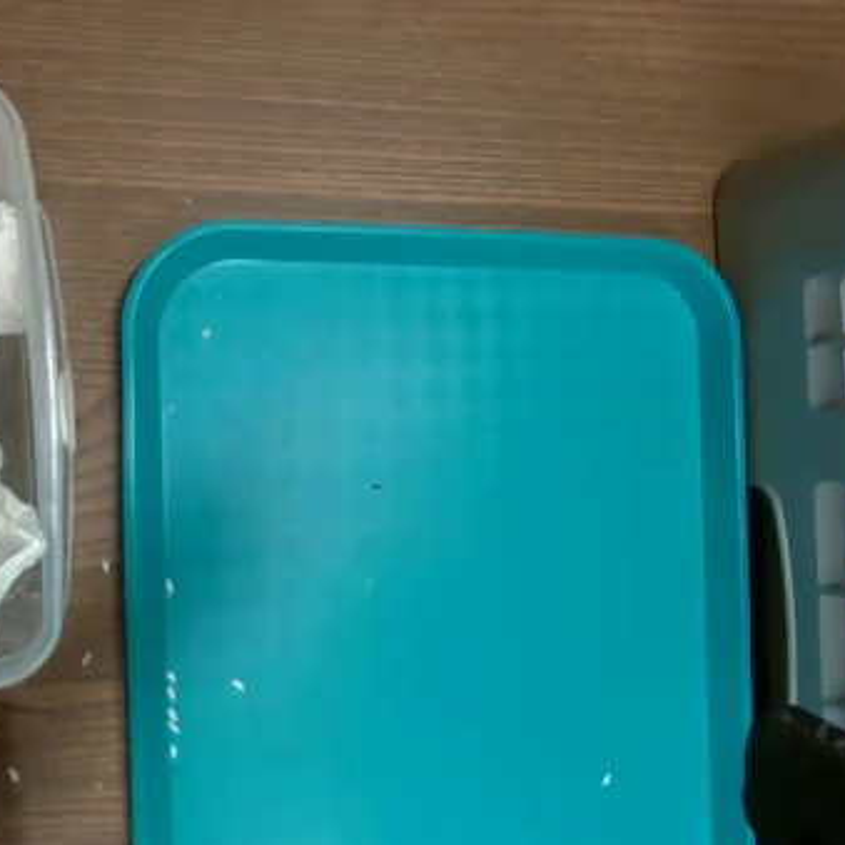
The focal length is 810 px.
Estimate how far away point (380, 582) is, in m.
0.377
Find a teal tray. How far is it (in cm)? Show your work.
Pixel: (437, 606)
Endpoints: (127, 564), (743, 558)
Apparent size = √((743 - 127)² + (564 - 558)²) = 616 px
Real size ≈ 30.3 cm
Depth = focal length × real size / apparent size = 810 × 30.3 / 616 = 39.8 cm
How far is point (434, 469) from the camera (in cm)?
38.6
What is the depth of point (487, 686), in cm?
38.9
